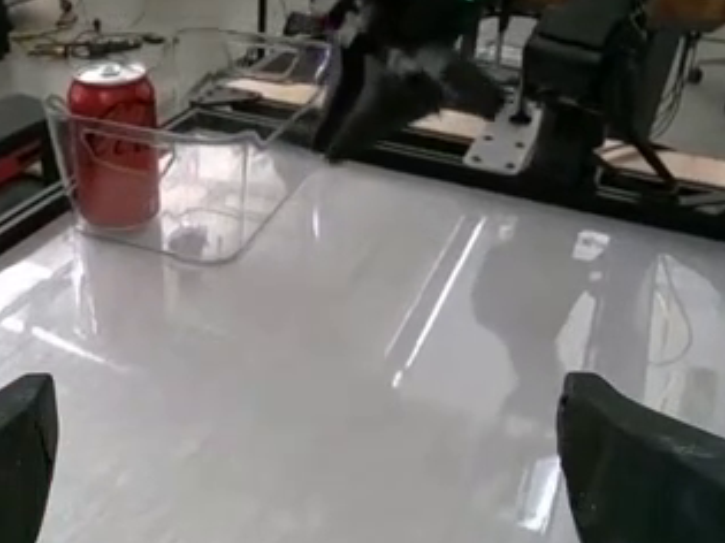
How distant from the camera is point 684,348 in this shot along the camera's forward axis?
1.789 ft

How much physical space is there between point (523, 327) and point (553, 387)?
64 millimetres

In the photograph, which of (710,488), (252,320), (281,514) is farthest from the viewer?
(252,320)

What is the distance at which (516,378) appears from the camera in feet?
1.631

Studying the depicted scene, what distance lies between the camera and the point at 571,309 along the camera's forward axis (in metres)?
0.573

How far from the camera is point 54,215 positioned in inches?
23.82

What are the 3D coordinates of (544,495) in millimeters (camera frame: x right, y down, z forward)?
(95, 120, 415)

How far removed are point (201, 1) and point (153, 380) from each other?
469.7 centimetres

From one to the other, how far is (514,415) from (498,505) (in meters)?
0.074

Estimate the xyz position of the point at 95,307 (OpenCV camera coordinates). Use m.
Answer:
(-0.191, 0.026, 0.511)

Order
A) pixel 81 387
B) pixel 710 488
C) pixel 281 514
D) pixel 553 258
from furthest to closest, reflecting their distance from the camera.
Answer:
pixel 553 258 > pixel 81 387 > pixel 281 514 > pixel 710 488

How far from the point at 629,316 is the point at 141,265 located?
362 mm

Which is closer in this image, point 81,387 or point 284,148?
point 81,387

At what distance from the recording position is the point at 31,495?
8.9cm

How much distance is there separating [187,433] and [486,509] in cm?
16.8

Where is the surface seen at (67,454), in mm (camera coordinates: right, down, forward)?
(-163, 102, 393)

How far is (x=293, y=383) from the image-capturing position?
467mm

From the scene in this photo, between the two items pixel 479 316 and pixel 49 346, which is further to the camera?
pixel 479 316

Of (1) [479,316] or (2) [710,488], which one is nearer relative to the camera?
(2) [710,488]

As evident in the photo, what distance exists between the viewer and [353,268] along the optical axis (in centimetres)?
59.0

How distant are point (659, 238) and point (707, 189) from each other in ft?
0.284

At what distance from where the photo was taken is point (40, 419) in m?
0.093

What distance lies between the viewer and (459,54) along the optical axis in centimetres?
46.4
